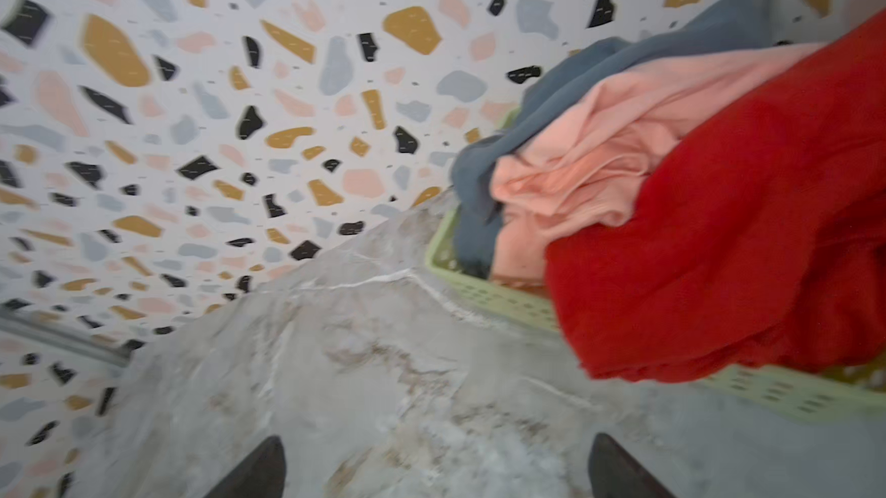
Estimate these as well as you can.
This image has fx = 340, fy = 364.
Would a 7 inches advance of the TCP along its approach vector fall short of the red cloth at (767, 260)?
No.

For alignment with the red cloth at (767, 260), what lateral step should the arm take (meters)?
Something like 0.157 meters to the right.

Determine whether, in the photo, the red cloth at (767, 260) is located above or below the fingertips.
In the photo, the red cloth at (767, 260) is above the fingertips.

